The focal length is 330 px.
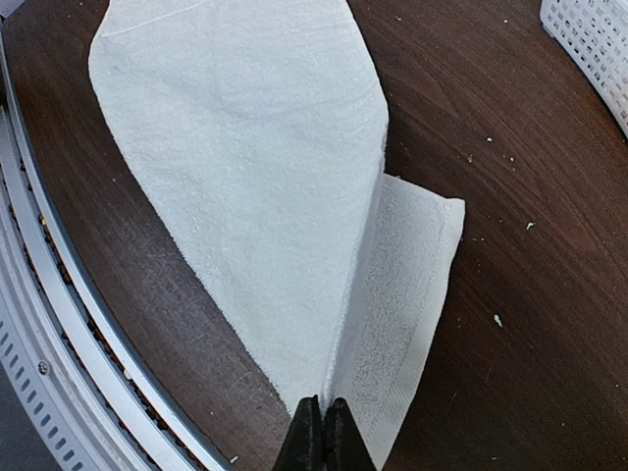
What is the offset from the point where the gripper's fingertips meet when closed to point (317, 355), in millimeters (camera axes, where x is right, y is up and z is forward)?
(-3, -14, 87)

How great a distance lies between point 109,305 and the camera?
191 millimetres

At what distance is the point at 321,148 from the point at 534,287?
0.17 meters

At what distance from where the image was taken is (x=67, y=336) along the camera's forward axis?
19.0 centimetres

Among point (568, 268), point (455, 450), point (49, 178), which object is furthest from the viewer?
point (49, 178)

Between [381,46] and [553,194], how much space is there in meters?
0.17

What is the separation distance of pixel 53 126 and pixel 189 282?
0.697 ft

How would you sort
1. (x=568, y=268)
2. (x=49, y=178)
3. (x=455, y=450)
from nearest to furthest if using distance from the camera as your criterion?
(x=455, y=450) → (x=568, y=268) → (x=49, y=178)

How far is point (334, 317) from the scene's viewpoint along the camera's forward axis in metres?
0.18

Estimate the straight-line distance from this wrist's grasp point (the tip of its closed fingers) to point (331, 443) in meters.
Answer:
0.02

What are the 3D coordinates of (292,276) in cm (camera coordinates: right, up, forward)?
(-1.5, -2.4, 18.8)

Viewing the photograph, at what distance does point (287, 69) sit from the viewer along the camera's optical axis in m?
0.22

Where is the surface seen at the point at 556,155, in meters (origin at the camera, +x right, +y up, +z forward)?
(0.183, 0.060, 0.206)

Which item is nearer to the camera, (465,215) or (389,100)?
(465,215)

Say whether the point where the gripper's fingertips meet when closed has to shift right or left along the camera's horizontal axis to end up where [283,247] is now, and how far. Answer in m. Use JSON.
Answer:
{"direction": "left", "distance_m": 0.022}

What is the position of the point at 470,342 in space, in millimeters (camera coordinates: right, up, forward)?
(92, -66, 180)

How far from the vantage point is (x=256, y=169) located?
0.670 feet

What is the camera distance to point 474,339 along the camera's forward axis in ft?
0.59

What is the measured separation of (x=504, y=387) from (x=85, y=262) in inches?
11.64

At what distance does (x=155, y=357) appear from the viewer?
0.18m

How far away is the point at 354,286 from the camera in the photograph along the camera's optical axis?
0.610 feet

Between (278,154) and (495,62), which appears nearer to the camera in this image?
(278,154)

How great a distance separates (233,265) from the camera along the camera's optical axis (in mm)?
192

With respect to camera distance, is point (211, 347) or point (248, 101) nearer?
point (211, 347)

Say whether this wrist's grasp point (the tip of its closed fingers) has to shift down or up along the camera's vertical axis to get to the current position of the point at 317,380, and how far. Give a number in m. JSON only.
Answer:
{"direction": "down", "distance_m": 0.029}

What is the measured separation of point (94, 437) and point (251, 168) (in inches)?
8.71

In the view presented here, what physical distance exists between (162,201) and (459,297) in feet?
0.65
